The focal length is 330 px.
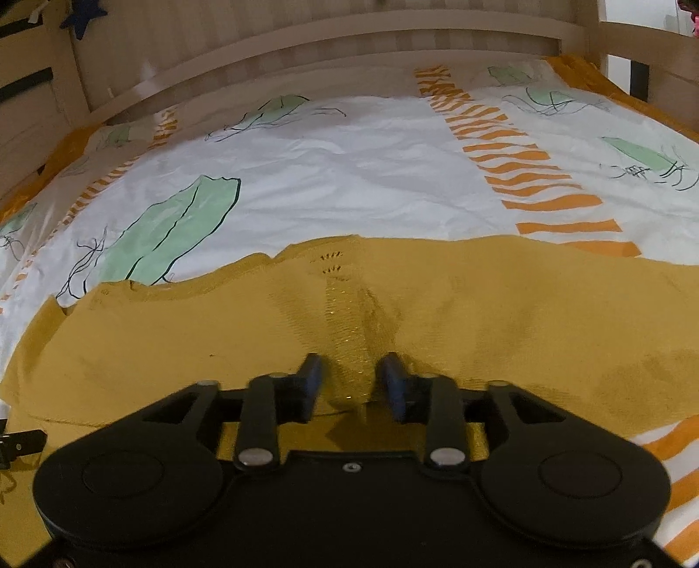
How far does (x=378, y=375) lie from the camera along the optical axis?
0.398ft

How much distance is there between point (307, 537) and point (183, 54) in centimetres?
119.8

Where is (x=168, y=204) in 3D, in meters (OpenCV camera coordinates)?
(-0.258, -0.115, 0.391)

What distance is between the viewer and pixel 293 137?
462 mm

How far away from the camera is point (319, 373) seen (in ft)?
0.367

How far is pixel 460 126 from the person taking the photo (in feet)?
1.259

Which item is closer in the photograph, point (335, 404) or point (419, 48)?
point (335, 404)

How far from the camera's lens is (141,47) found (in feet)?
2.308

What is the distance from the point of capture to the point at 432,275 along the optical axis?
0.578 ft

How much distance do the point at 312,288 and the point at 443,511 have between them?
0.486ft

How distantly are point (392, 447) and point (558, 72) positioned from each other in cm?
93.3

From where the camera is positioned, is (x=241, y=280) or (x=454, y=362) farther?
(x=241, y=280)

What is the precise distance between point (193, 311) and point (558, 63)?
98.5 centimetres

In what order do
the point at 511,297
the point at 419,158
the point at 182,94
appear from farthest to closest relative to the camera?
1. the point at 182,94
2. the point at 419,158
3. the point at 511,297

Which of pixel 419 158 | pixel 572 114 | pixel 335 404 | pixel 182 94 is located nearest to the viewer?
pixel 335 404

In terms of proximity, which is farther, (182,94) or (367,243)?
(182,94)

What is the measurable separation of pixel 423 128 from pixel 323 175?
0.178 m

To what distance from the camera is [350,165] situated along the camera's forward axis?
1.072 ft

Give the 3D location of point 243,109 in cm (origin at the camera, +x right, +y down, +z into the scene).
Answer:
(-30.1, -48.2, 75.5)

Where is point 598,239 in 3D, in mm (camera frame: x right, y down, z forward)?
(174, -34, 183)

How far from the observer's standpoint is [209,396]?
0.261ft

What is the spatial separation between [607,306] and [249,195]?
0.327m

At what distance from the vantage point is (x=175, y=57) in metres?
0.753
